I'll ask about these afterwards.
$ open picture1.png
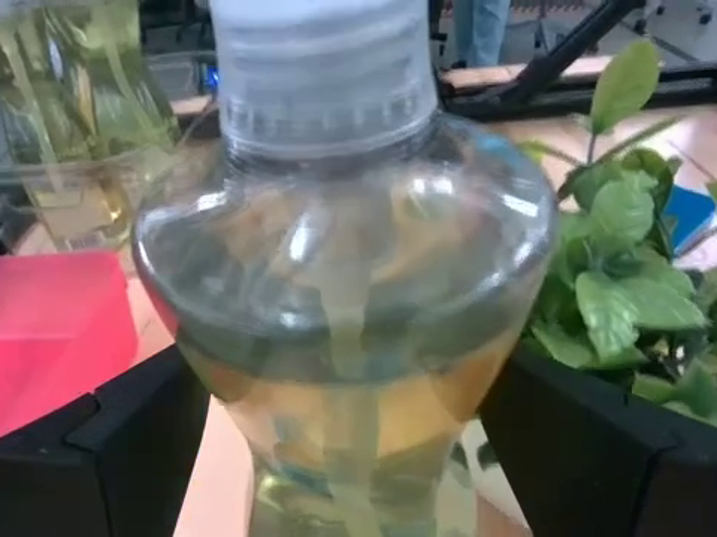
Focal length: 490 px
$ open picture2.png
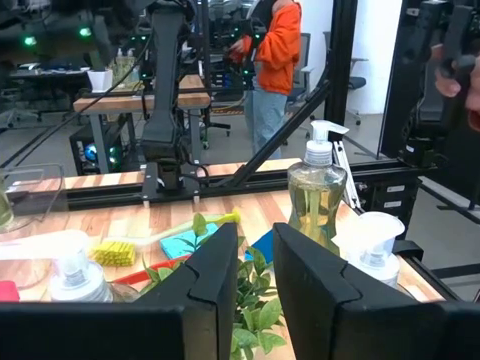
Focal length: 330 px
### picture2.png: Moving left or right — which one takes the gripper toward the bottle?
right

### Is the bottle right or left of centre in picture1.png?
left

